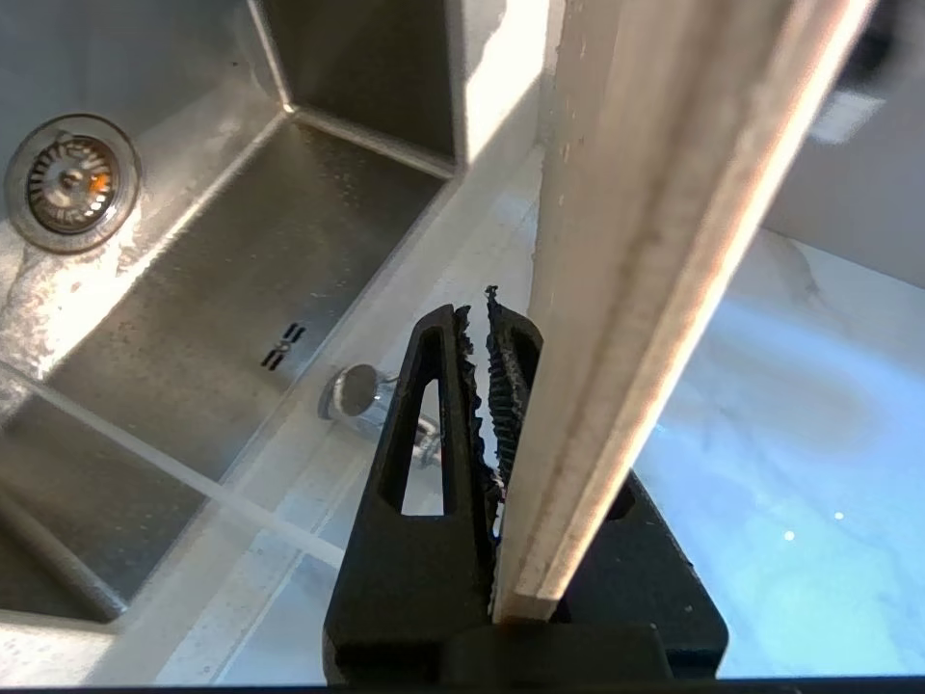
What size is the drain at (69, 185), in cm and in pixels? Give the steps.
True span ≈ 11.6 cm
Endpoints: (21, 234), (122, 133)
Span in pixels = √((122 - 21)² + (234 - 133)²) = 143 px
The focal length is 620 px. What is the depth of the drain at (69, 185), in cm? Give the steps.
Depth = focal length · true span / span in pixels = 620 · 11.6 / 143 = 50.3 cm
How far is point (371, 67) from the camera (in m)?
0.576
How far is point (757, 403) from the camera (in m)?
0.605
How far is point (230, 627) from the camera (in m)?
0.535
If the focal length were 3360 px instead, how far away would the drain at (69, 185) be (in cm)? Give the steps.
Depth = focal length · true span / span in pixels = 3360 · 11.6 / 143 = 272.6 cm
